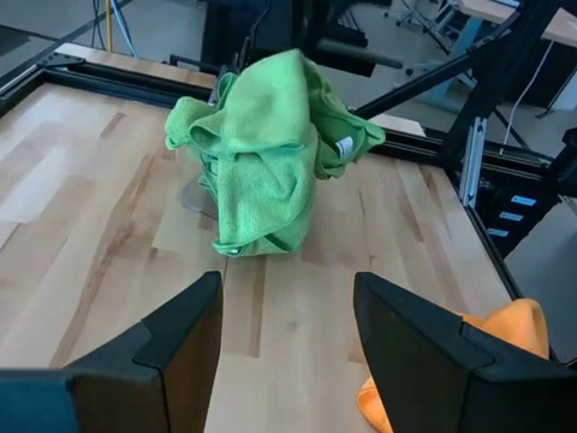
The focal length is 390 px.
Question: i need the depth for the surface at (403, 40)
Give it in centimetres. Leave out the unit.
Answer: 415.3

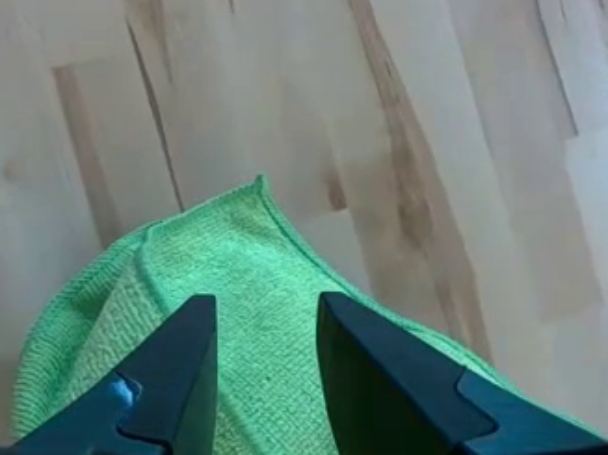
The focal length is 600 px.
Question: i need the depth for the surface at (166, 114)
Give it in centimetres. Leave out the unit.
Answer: 31.0

